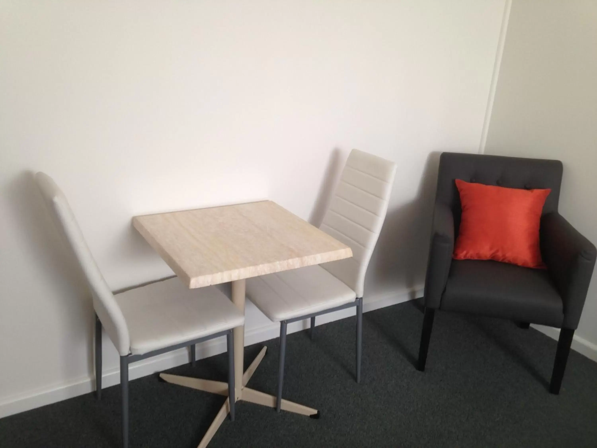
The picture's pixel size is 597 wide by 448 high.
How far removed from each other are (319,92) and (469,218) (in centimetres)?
95

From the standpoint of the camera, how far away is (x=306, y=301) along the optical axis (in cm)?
191

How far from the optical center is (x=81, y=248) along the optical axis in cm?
137

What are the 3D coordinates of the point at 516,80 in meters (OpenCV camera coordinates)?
(1.17, -0.77, 2.62)

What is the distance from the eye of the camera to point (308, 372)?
2221 mm

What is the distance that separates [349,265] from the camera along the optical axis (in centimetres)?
206

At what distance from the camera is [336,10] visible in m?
2.08

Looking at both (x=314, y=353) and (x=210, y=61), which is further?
(x=314, y=353)

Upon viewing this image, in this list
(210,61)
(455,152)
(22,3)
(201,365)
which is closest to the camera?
(22,3)

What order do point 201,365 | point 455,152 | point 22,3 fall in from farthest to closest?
point 455,152 > point 201,365 > point 22,3

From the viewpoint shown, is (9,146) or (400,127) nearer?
(9,146)

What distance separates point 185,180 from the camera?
1966mm

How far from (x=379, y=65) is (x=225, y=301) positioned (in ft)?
4.28

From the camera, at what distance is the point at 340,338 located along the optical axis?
8.13ft

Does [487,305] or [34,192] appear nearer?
[34,192]

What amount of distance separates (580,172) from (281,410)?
5.97 feet

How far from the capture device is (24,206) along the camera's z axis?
171 cm

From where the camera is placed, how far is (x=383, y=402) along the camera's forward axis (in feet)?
6.78

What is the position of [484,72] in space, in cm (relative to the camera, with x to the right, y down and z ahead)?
(102, -83, 266)

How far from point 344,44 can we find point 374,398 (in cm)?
155

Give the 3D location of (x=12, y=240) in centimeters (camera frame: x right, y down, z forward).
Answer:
(-102, 6, 173)

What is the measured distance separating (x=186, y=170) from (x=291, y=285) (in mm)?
631

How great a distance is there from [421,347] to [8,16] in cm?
203
